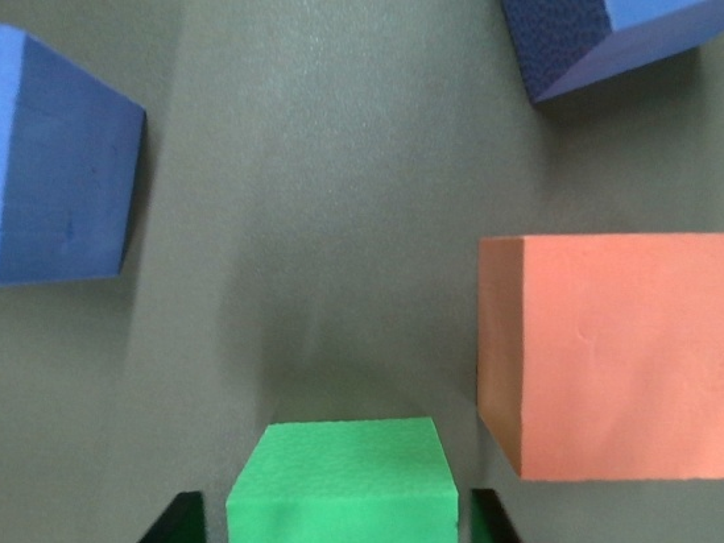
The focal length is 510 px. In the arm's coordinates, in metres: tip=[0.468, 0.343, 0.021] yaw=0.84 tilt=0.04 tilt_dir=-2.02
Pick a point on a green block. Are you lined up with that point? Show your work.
Green block: at (343, 529)
Going straight down, the gripper lands at: (337, 504)
Offset right in the image ≈ 0.005 m
Offset up in the image ≈ 0.010 m (measured parallel to the ground, though from here the point appears below the landing spot)
Image right, in the arm's axes = (cos(yaw), sin(yaw)) = (cos(0.84), sin(0.84)) = (0.667, 0.745)
Image up, in the arm's axes = (-sin(yaw), cos(yaw)) = (-0.745, 0.667)
Move = offset right · image right + offset up · image up = 0.005 · (0.667, 0.745) + 0.010 · (-0.745, 0.667) = (-0.004, 0.010) m
Goal = tip + move = (0.468, 0.343) + (-0.004, 0.010) = (0.464, 0.353) m
Length of the move = √((-0.004)² + 0.010²) = 0.011 m
Lined up (within 0.02 m)? 0.011 < 0.02, so yes
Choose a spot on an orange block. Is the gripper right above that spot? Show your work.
Orange block: at (625, 357)
Going straight down, the gripper lands at: (337, 504)
Offset right in the image ≈ 0.074 m
Offset up in the image ≈ 0.053 m
Image right, in the arm's axes = (cos(yaw), sin(yaw)) = (cos(0.84), sin(0.84)) = (0.667, 0.745)
Image up, in the arm's axes = (-sin(yaw), cos(yaw)) = (-0.745, 0.667)
Move = offset right · image right + offset up · image up = 0.074 · (0.667, 0.745) + 0.053 · (-0.745, 0.667) = (0.010, 0.090) m
Goal = tip + move = (0.468, 0.343) + (0.010, 0.090) = (0.478, 0.433) m
Length of the move = √(0.010² + 0.090²) = 0.091 m
Lined up (within 0.02 m)? 0.091 ≥ 0.02, so no
